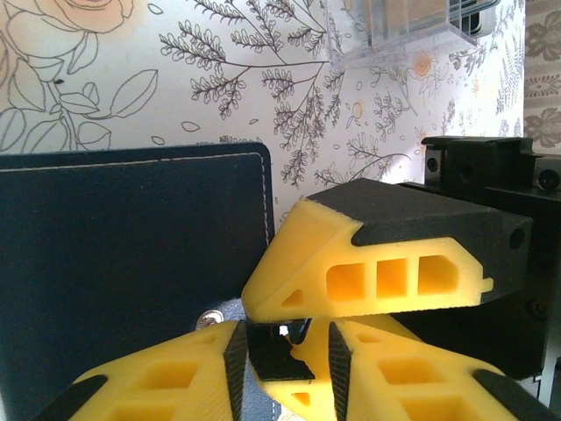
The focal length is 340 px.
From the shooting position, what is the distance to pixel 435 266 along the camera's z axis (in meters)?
0.094

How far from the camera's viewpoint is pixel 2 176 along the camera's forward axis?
7.3 centimetres

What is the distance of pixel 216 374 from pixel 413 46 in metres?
0.167

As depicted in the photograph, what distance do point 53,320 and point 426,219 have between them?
97 mm

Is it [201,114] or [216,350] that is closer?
[216,350]

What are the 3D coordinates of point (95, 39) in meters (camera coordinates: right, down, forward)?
(-0.053, -0.048, 0.095)

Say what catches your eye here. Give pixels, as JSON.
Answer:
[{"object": "snap", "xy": [209, 320]}]

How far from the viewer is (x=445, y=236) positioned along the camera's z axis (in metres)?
0.086

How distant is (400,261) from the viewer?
0.090 m

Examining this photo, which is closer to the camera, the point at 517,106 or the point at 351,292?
the point at 351,292

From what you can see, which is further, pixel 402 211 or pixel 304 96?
pixel 304 96

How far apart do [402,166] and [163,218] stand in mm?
187

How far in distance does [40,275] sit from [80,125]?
42mm

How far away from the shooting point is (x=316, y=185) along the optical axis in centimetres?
17.3

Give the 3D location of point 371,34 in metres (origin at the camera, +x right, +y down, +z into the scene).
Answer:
(0.050, -0.101, 0.194)

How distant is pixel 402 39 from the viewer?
15.7 centimetres

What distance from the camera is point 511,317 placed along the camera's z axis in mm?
105

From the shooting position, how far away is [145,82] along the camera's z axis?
0.349 feet
